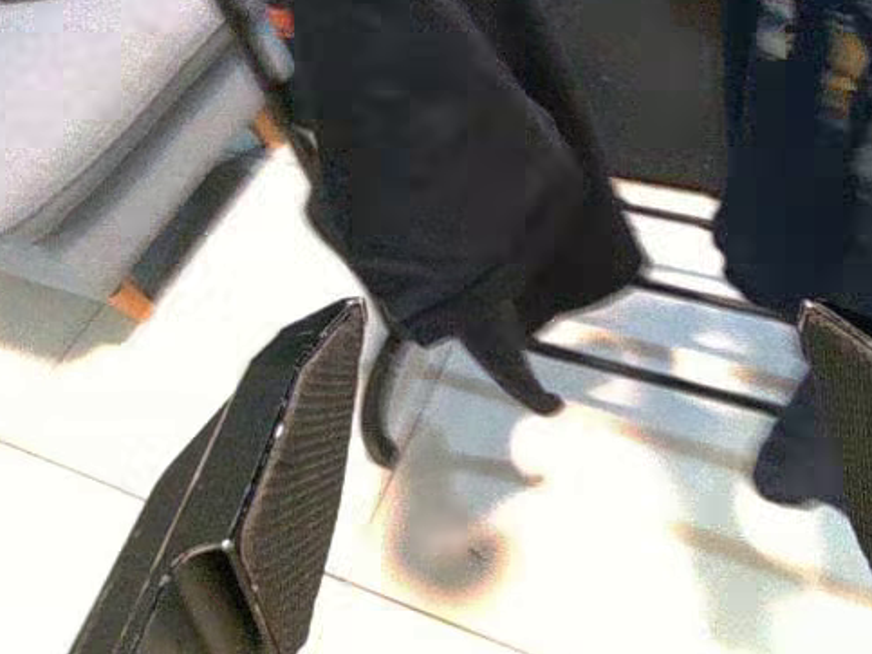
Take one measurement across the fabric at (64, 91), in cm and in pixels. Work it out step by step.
Physical span ≈ 22.7 cm
Endpoints: (11, 4), (112, 168)
Apparent span = √((112 - 11)² + (168 - 4)²) = 193 px
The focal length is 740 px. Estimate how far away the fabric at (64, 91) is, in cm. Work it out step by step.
Depth = focal length × physical span / apparent span = 740 × 22.7 / 193 = 87.0 cm
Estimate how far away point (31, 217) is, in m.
0.877
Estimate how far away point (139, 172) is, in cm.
103.3
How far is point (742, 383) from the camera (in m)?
0.849
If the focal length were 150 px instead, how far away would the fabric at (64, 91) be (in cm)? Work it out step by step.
Depth = focal length × physical span / apparent span = 150 × 22.7 / 193 = 17.6 cm
